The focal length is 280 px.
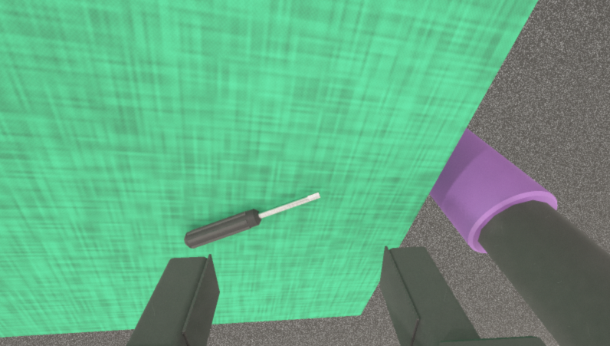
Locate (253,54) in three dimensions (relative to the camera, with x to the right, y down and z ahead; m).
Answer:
(-0.031, -0.072, 0.171)

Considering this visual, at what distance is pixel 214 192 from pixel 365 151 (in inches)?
4.98

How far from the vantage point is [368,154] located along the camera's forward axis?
231mm

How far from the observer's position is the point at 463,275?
205.3 cm

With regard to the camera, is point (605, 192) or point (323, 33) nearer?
point (323, 33)

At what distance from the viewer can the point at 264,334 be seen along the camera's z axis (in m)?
2.131

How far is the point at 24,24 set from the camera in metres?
0.144

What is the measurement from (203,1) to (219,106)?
6.0cm

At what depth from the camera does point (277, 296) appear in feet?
1.105

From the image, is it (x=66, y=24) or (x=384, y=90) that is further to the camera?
(x=384, y=90)

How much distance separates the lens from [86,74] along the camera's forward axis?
16.3 centimetres

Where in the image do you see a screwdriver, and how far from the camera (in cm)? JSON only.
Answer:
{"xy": [237, 223], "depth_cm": 23.5}

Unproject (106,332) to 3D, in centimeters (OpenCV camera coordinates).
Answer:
(-125.9, 101.2, 179.5)

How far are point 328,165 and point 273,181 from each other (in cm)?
4.7

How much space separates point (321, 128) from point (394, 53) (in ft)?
0.226

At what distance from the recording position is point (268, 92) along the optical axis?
0.612ft

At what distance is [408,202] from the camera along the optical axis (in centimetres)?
27.3
